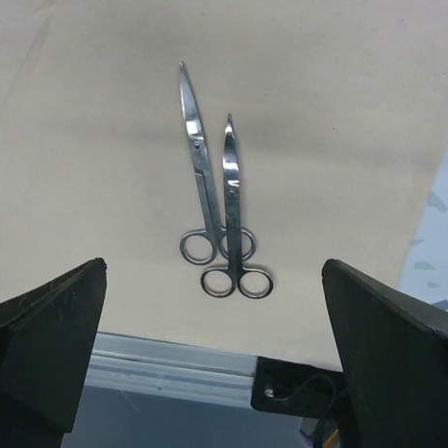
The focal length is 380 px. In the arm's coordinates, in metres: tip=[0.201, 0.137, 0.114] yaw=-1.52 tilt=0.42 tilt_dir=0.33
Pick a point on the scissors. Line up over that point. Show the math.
Scissors: at (234, 270)
Where the gripper would land: (235, 178)
Offset right in the image ≈ 0.000 m
Offset up in the image ≈ -0.071 m
Image right, in the arm's axes = (cos(yaw), sin(yaw)) = (cos(-1.52), sin(-1.52)) = (0.051, -0.999)
Image up, in the arm's axes = (-sin(yaw), cos(yaw)) = (0.999, 0.051)
Move = offset right × image right + offset up × image up = 0.000 × (0.051, -0.999) + (-0.071) × (0.999, 0.051) = (-0.071, -0.004) m
Target = tip + move = (0.201, 0.137) + (-0.071, -0.004) = (0.130, 0.133) m
Distance to move = √((-0.071)² + (-0.004)²) = 0.071 m
Lined up already (within 0.02 m)? 0.071 ≥ 0.02, so no
